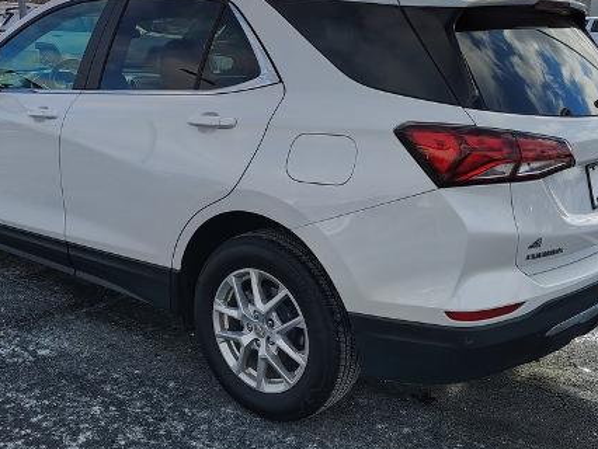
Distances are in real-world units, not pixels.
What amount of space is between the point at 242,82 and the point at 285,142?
1.25 ft

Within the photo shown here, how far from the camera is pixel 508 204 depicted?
254 centimetres

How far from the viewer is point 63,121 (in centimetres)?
360

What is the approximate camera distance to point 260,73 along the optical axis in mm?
2967

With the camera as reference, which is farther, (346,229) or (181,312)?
(181,312)

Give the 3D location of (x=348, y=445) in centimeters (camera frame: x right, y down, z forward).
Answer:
(19, 84, 296)

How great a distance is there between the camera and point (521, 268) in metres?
2.60

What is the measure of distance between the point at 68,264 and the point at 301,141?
160 cm

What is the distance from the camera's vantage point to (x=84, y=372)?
11.3 feet

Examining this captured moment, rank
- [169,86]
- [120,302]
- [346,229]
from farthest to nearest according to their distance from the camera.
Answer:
[120,302], [169,86], [346,229]

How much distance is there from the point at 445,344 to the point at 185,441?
1058 millimetres

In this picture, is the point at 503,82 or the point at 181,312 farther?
the point at 181,312

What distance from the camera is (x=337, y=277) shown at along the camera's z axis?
2.73 metres

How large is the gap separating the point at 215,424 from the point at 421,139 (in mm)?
1398

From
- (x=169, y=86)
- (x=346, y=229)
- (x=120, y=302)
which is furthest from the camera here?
(x=120, y=302)

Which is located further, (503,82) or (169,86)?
(169,86)

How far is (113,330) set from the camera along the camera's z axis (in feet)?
12.9

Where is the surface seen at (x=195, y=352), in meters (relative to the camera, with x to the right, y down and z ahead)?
(-0.50, 0.62, 3.70)

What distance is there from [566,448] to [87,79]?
2.60 meters

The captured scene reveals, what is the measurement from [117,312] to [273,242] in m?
1.62

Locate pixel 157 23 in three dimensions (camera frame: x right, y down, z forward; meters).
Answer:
(-0.64, -0.91, 3.41)

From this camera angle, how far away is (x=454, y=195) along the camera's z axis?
8.20ft

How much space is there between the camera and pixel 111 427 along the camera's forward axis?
9.86 ft
